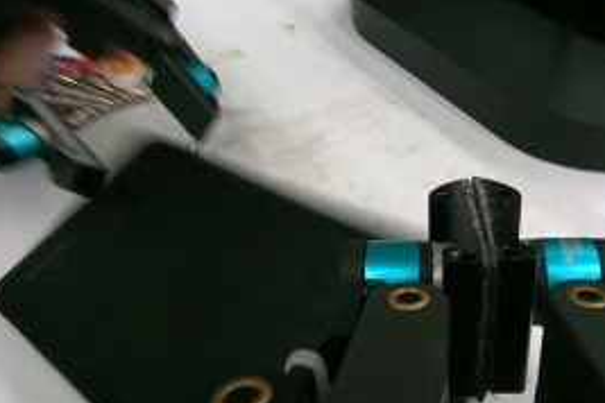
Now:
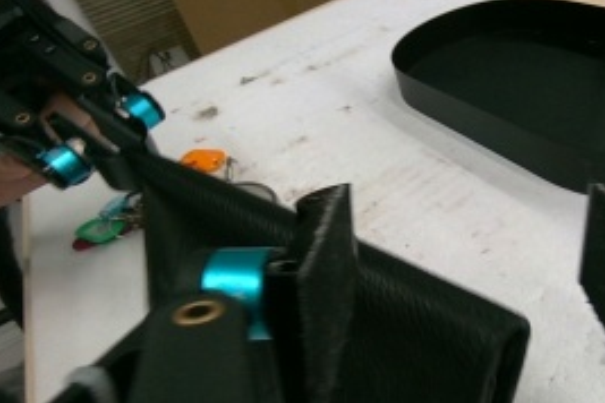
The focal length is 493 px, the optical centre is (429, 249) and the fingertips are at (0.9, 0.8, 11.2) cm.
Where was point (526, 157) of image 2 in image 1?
[481, 111]
